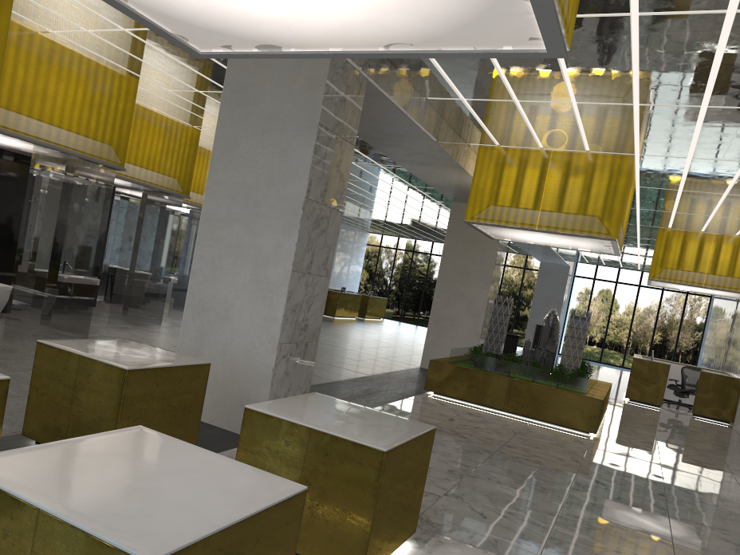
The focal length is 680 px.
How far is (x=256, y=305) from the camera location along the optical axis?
9.30 m

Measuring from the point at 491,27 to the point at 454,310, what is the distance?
18065mm

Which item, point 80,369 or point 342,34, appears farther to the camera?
point 80,369

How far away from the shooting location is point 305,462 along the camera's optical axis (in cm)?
561

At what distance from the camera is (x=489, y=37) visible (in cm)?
486

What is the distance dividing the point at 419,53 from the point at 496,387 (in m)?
12.1

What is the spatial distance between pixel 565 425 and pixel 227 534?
13.7 m

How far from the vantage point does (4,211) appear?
48.8 feet

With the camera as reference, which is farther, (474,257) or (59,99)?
(474,257)

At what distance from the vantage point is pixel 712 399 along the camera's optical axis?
80.5 feet

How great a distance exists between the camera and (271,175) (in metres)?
9.35

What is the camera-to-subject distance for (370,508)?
5.41m

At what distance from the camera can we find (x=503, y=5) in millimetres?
4311

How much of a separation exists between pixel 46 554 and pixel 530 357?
16198 mm

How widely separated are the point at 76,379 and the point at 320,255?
4.37 meters

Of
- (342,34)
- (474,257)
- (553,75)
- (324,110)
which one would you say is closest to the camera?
(342,34)

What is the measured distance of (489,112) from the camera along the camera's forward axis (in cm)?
1356

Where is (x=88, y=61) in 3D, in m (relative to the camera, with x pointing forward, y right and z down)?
(12.91, -5.58, -4.37)

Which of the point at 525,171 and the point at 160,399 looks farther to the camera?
the point at 525,171

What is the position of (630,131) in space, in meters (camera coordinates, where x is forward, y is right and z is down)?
(13.69, 4.55, -2.61)

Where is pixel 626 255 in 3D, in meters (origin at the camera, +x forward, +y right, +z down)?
(37.01, 12.15, -1.04)

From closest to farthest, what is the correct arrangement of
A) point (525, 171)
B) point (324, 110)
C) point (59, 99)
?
1. point (324, 110)
2. point (59, 99)
3. point (525, 171)

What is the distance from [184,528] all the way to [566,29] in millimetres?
3837
